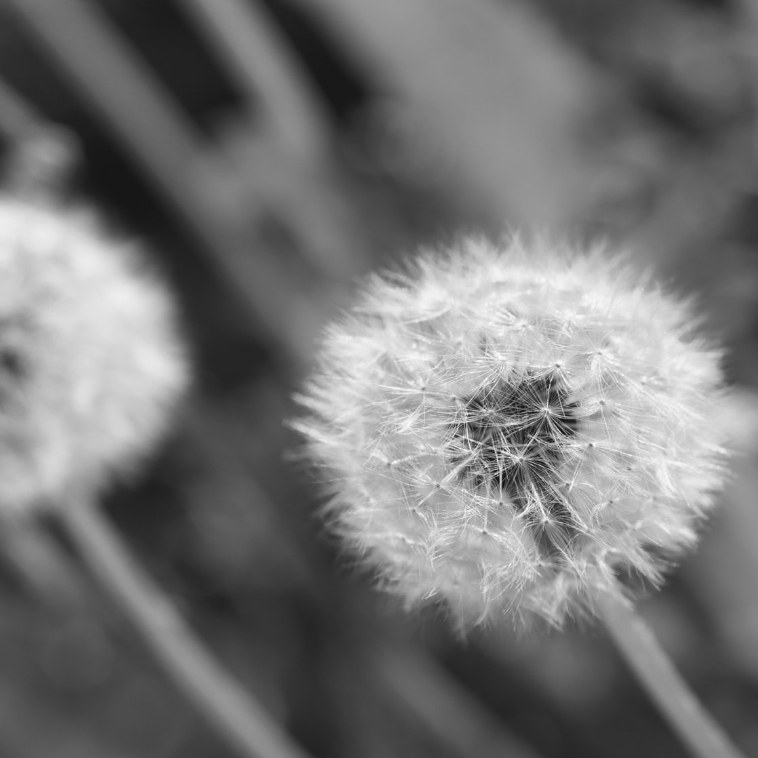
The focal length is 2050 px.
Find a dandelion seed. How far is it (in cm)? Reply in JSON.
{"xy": [518, 428], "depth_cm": 20.0}
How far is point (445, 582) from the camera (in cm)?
19.6
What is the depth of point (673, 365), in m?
0.207
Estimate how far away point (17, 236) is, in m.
0.261
